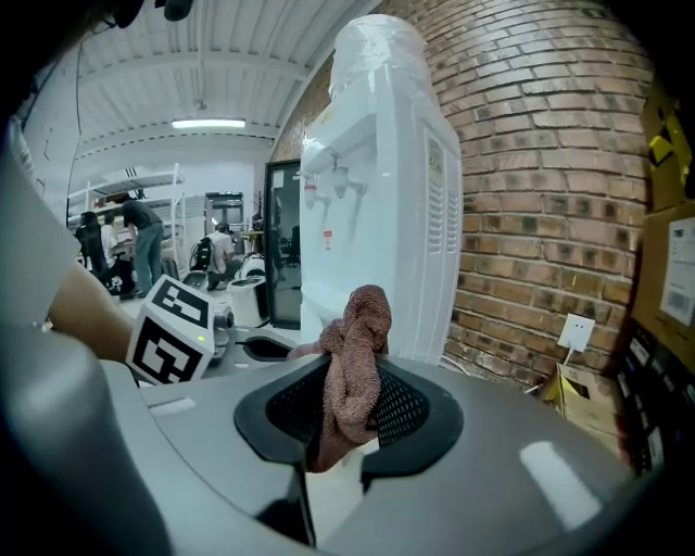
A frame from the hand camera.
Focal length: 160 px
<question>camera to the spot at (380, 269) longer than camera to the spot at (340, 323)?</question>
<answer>yes</answer>
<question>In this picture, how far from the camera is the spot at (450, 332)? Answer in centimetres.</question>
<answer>51</answer>
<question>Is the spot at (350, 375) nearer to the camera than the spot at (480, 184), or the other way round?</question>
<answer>spot at (350, 375)</answer>
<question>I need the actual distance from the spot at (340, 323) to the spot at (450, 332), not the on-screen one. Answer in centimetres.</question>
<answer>58</answer>
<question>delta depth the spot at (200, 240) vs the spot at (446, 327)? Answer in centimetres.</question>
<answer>113</answer>
